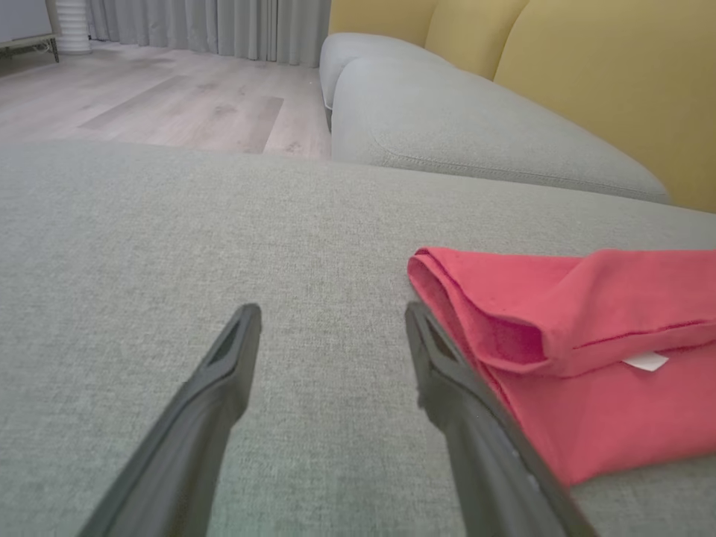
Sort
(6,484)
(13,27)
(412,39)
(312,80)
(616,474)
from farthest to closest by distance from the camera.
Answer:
(312,80) > (412,39) > (13,27) > (616,474) > (6,484)

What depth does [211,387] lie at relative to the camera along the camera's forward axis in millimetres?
72

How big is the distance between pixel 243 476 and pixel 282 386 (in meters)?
0.037

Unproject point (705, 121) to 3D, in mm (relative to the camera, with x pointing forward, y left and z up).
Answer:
(672, -619, 263)

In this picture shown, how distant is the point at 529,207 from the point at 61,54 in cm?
329.3

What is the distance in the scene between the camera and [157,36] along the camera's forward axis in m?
3.049

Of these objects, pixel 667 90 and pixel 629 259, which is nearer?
pixel 629 259

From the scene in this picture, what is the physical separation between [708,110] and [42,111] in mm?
2101

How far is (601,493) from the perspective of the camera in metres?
0.136

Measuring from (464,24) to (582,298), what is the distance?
6.791 ft

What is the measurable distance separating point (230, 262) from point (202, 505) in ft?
0.507

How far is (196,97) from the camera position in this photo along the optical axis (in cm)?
191.3

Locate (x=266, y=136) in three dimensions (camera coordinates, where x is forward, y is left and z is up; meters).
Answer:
(1.571, 0.394, 0.570)

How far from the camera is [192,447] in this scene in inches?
2.38

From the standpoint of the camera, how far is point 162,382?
0.452ft

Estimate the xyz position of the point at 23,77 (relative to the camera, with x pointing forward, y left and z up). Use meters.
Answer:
(1.800, 1.792, 1.037)

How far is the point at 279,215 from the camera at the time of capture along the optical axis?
0.827ft

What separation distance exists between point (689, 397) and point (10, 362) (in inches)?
11.52

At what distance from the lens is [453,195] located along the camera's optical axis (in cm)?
33.2

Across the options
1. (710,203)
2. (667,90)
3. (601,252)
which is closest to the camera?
(601,252)

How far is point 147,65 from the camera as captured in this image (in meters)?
2.403

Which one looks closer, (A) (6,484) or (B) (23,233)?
(A) (6,484)

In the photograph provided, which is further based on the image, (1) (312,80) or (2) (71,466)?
(1) (312,80)
